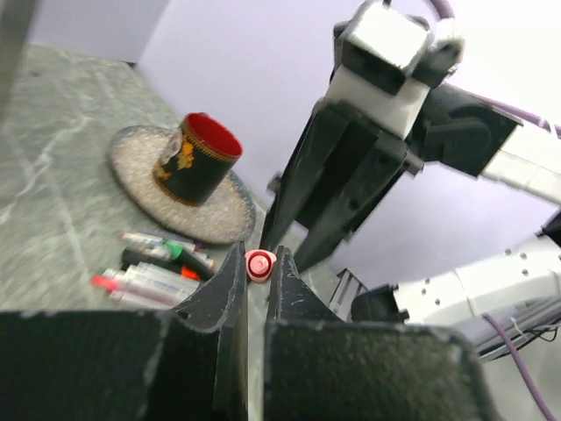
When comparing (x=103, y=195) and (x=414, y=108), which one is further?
(x=103, y=195)

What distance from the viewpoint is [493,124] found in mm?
278

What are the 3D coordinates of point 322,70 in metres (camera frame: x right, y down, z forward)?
(0.087, -0.288, 0.693)

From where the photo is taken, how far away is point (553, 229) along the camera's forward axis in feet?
1.30

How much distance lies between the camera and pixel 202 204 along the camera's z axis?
0.58m

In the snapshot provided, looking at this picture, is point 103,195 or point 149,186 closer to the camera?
point 103,195

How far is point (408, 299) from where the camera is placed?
0.43 meters

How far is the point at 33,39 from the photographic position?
0.61 m

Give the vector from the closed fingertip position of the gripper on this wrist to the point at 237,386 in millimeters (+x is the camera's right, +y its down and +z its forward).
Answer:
(-2, 15, -85)

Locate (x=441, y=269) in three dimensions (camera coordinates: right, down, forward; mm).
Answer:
(337, 118, 709)

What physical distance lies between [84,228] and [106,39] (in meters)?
0.52

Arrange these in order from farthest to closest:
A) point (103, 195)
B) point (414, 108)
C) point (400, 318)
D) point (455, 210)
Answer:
point (455, 210) > point (103, 195) > point (400, 318) > point (414, 108)

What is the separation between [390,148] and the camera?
205 millimetres

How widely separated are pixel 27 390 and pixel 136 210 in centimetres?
48.7

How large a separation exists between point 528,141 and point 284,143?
0.52 m

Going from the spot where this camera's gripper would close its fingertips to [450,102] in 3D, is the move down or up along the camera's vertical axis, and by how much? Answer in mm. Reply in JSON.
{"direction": "up", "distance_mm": 108}

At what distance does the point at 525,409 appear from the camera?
2.516 feet

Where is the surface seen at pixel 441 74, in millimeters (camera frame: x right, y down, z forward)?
(83, -70, 173)

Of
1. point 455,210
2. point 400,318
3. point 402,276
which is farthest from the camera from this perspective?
point 402,276

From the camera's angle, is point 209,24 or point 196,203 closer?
point 196,203

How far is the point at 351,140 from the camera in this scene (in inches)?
8.61

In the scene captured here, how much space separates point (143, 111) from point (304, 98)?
331 millimetres

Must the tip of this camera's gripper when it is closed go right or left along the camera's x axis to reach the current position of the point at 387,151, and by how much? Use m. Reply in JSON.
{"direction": "right", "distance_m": 0.070}

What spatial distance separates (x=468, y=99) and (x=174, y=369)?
0.31 meters

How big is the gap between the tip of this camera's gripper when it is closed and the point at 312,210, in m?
0.11

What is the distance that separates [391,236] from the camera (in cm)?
72.8

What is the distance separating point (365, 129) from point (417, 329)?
0.19 m
